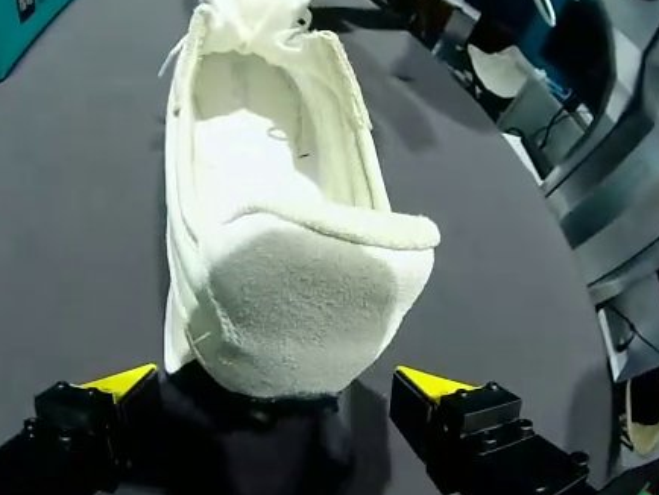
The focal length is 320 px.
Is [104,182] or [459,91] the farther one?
[459,91]

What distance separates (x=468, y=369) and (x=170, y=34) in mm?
432

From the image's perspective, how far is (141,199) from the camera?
17.0cm

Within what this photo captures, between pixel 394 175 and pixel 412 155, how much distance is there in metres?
0.039

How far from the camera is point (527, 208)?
30.1 centimetres

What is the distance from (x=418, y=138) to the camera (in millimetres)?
289

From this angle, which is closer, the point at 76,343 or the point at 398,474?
the point at 76,343

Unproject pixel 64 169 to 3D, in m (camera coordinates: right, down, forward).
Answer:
(-0.179, -0.057, 0.161)

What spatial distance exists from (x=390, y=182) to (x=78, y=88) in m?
0.292

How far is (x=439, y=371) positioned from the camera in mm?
177

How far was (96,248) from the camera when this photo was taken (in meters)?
0.147

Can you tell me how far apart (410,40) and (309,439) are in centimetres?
57.9

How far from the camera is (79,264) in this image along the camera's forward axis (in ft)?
0.454

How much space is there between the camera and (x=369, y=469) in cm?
13.8

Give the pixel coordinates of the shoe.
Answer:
(274,198)

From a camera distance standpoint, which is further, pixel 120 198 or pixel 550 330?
pixel 550 330

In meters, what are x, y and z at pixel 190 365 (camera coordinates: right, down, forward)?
(-0.066, 0.057, 0.137)

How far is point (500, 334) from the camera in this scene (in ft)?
0.675
